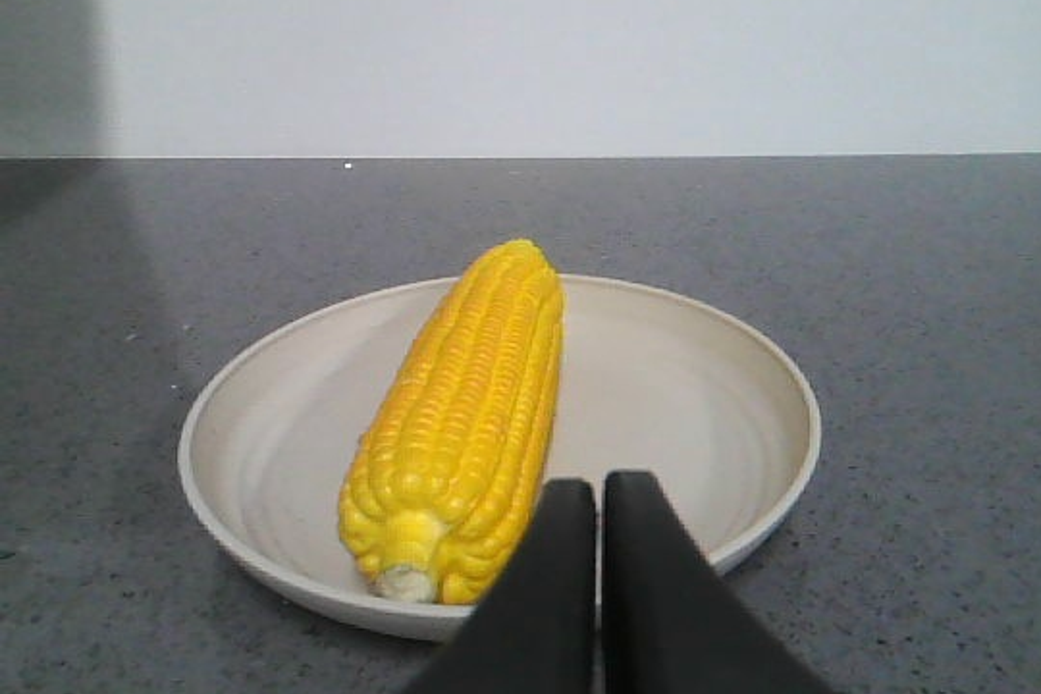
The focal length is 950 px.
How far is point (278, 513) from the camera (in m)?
0.261
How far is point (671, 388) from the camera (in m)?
0.331
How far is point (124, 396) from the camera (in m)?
0.338
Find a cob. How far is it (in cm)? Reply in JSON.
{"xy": [448, 465], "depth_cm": 23.5}
